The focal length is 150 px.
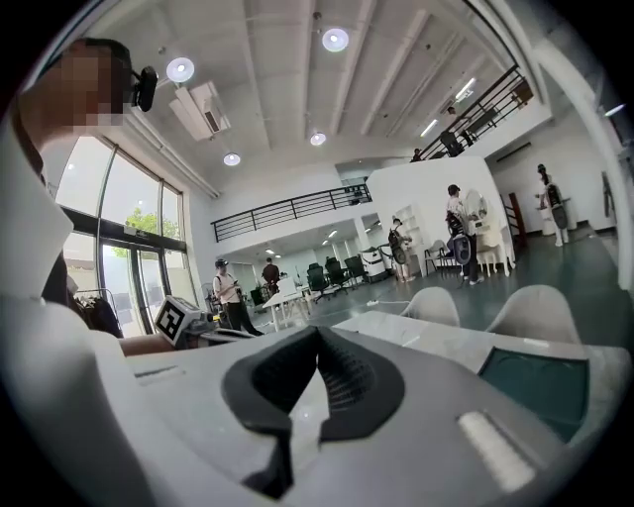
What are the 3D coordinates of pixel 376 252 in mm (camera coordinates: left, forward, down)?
(-1876, 4604, -16)

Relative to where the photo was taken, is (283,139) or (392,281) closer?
(392,281)

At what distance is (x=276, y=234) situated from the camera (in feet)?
16.997

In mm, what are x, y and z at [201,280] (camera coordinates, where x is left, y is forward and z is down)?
(3349, 3618, 811)

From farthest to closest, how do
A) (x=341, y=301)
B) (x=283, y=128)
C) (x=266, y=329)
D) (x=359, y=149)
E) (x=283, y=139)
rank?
(x=359, y=149) → (x=283, y=139) → (x=283, y=128) → (x=341, y=301) → (x=266, y=329)

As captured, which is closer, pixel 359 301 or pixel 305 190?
pixel 359 301

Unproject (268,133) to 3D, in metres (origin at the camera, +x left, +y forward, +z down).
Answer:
(1.850, 4.576, -4.478)

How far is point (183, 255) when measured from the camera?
3.487 metres

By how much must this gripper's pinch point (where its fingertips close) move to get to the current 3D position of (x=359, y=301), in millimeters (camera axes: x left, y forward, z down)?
(-969, 3266, 1107)

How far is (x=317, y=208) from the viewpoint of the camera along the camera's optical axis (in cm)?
543.4

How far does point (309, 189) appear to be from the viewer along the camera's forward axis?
5457 mm

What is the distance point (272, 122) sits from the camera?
4.169m

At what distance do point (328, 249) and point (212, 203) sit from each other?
5411mm

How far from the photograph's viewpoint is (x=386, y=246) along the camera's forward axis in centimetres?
482.2

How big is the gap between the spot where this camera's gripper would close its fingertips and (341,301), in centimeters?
394.6

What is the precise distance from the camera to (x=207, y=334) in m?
0.208

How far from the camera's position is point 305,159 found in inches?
217.53

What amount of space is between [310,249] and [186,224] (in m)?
5.060

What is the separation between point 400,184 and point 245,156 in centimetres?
586.2

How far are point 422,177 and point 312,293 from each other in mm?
4645

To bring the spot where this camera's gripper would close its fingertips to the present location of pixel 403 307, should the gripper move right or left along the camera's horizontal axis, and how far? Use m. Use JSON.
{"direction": "right", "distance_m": 1.447}

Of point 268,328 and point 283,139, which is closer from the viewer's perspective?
point 268,328

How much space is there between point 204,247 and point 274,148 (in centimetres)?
475.6

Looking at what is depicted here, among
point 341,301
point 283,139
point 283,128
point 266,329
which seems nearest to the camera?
point 266,329

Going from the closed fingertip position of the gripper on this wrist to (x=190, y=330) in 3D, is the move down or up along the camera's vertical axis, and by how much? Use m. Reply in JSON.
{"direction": "down", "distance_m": 0.080}

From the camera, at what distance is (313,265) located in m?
4.707

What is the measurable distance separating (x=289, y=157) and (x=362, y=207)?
139.98 inches
